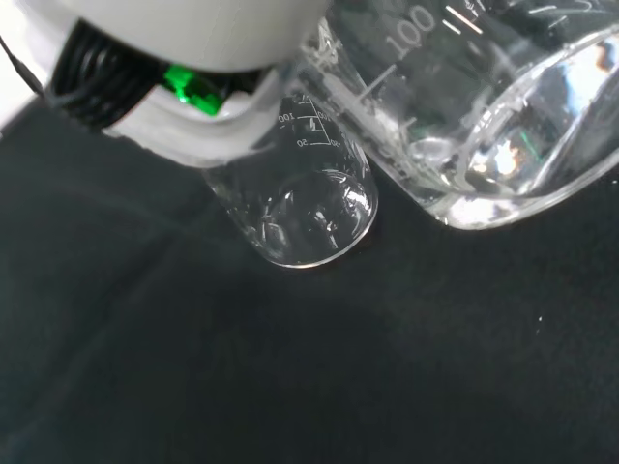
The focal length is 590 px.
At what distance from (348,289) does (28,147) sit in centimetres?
29.9

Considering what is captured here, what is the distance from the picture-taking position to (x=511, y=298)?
0.706ft

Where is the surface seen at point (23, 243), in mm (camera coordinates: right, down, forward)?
(-170, 6, 351)

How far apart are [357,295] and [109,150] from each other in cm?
22.3

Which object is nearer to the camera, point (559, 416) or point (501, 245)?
point (559, 416)

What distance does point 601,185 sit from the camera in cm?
23.4

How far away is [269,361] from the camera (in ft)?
0.770

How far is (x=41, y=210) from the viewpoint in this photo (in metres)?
0.368

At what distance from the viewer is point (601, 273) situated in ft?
0.688

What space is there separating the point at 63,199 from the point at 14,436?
15.7 centimetres

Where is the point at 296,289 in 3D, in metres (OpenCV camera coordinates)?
(-0.007, 0.024, 0.254)

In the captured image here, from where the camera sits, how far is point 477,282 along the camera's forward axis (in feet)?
0.736

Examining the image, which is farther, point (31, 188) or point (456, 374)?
point (31, 188)

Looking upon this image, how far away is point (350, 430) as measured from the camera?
204mm

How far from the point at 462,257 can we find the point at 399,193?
0.159 feet

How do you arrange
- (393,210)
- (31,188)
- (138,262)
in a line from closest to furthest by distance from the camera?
1. (393,210)
2. (138,262)
3. (31,188)

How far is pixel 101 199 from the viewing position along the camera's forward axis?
353 mm

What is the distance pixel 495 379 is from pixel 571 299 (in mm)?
40

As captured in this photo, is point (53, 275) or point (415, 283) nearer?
point (415, 283)

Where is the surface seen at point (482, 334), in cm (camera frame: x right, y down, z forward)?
(6.0, 3.6, 21.0)

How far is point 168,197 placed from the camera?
330mm

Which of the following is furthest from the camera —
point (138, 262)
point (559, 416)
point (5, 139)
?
point (5, 139)

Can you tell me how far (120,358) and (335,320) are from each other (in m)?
0.100
